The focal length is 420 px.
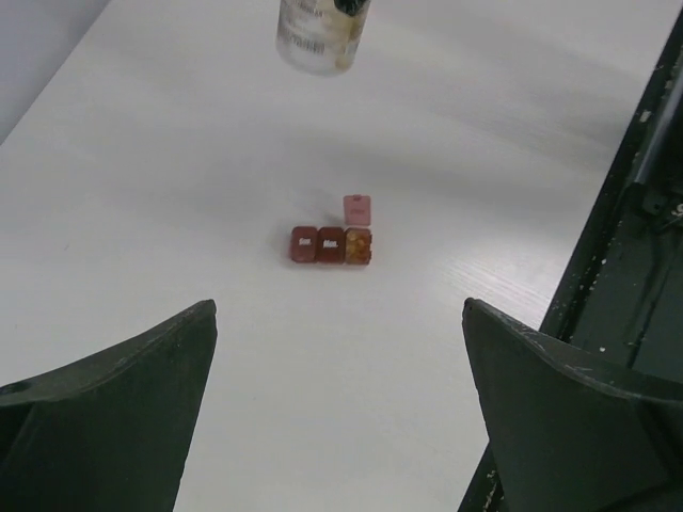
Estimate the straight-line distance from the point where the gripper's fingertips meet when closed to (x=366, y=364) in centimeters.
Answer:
29.6

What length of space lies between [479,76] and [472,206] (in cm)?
16.9

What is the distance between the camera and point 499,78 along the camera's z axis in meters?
0.496

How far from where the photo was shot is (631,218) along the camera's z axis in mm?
437

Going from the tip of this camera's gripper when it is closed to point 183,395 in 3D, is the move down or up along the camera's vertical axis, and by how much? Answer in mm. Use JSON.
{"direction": "down", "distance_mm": 22}

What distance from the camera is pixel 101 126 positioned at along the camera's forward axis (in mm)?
541

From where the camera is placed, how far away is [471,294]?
1.433 feet

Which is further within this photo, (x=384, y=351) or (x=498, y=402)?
(x=384, y=351)

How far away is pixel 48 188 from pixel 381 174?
1.386 ft

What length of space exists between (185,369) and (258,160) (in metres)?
0.413

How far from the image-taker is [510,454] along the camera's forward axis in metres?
0.106

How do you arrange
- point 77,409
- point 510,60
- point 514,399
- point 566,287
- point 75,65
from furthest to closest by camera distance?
point 75,65 > point 510,60 > point 566,287 > point 514,399 > point 77,409

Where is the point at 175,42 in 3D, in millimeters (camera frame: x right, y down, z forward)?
(-231, -296, 562)

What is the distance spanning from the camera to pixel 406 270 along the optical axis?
0.450m

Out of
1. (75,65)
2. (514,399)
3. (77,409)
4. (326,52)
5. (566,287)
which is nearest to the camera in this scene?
(77,409)

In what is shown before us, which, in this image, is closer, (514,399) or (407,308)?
(514,399)

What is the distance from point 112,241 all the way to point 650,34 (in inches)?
27.04

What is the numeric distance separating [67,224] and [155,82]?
0.707 feet

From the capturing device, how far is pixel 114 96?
55.1 centimetres

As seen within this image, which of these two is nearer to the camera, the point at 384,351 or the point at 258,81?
the point at 384,351

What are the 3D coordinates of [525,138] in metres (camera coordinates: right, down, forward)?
(0.206, -0.139, 0.474)

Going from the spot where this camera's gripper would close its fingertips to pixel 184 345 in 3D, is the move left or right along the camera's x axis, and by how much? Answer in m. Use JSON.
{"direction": "left", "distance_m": 0.045}

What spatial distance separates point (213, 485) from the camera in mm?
417

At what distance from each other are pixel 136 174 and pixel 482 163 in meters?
0.419

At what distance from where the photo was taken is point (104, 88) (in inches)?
21.91

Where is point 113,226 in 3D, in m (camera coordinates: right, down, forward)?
(-0.280, -0.040, 0.502)

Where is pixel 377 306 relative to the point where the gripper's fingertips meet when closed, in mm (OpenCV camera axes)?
(36, 33, 295)
